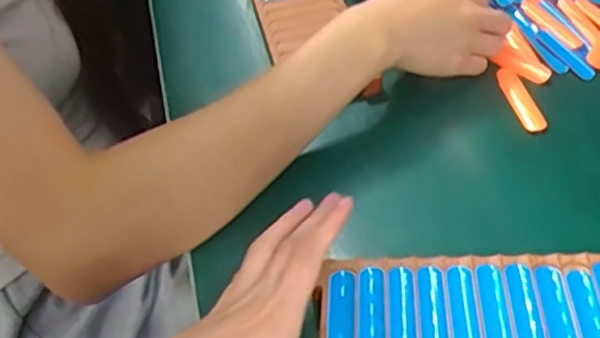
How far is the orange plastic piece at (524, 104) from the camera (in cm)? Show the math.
Edges: (500, 67), (539, 132)
Physical size ≈ 5.6 cm
Size in pixels = sqrt((539 - 500)^2 + (132 - 67)^2) = 76 px
Focal length ≈ 650 px
Depth = focal length * physical size / size in pixels = 650 * 5.6 / 76 = 47.9 cm
